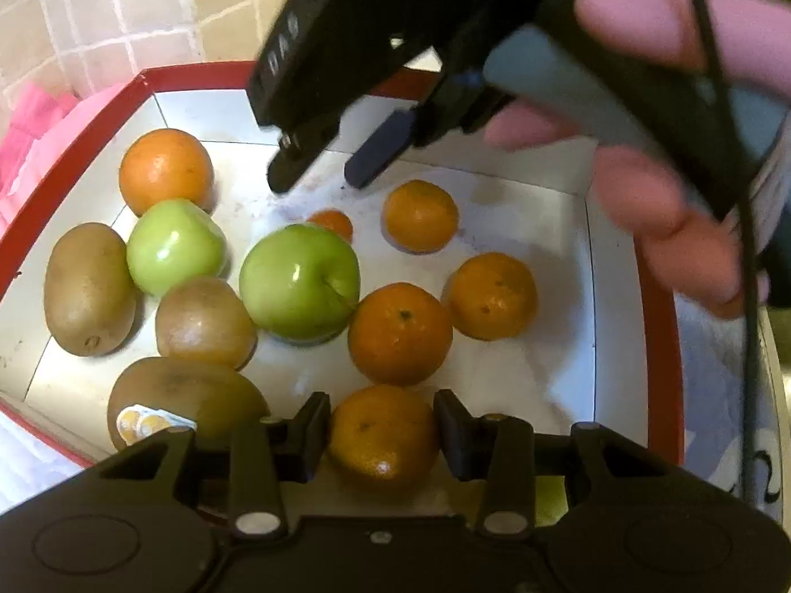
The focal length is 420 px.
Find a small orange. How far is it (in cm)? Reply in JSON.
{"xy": [399, 336], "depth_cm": 15.7}
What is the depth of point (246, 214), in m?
0.234
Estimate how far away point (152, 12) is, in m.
0.226
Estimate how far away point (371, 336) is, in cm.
16.0
